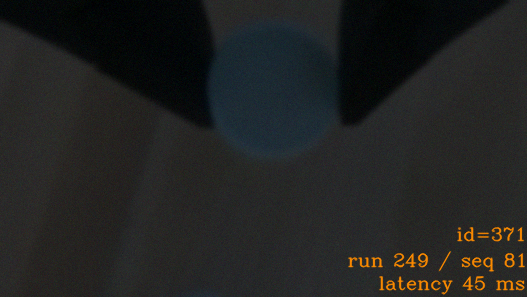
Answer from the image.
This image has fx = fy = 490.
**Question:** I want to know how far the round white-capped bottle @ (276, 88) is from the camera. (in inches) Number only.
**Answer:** 3.9

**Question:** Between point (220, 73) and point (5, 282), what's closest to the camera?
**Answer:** point (220, 73)

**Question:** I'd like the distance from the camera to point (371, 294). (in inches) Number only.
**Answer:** 6.8

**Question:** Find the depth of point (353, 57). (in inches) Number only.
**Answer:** 3.1

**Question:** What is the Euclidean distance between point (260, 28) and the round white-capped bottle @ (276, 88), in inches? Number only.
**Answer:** 0.5

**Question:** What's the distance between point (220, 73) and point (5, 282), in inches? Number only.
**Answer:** 6.9

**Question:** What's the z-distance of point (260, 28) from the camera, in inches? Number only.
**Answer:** 4.0

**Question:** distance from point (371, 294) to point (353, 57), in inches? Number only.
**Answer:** 4.7

